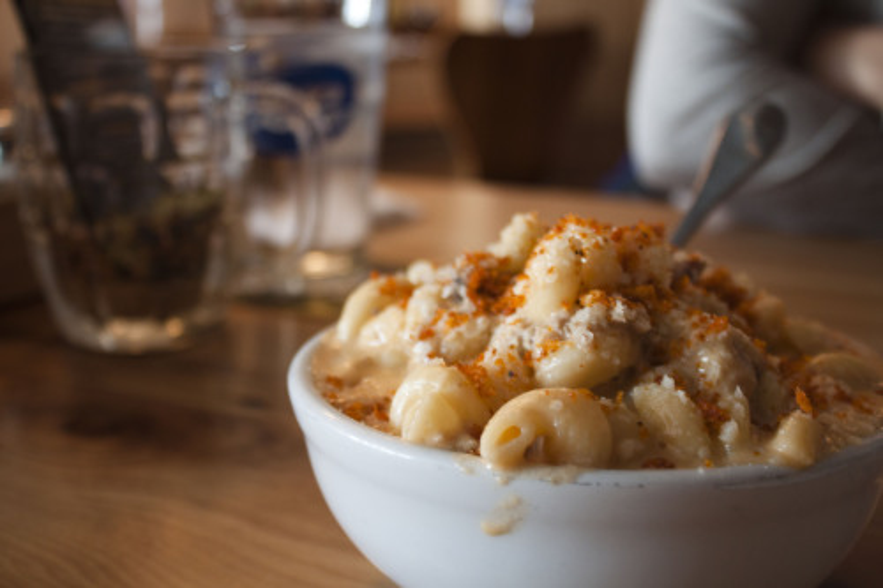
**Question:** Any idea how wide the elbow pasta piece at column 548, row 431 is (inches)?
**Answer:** 0.7 inches

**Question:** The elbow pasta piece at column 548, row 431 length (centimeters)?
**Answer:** 2.9 centimeters

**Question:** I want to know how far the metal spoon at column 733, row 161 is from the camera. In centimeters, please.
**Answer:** 46.8 centimeters

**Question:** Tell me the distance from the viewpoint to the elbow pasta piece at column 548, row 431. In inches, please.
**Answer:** 12.8 inches

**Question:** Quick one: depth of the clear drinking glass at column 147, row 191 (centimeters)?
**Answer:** 50.0 centimeters

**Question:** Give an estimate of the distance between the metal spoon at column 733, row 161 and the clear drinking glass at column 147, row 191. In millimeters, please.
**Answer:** 200 millimeters

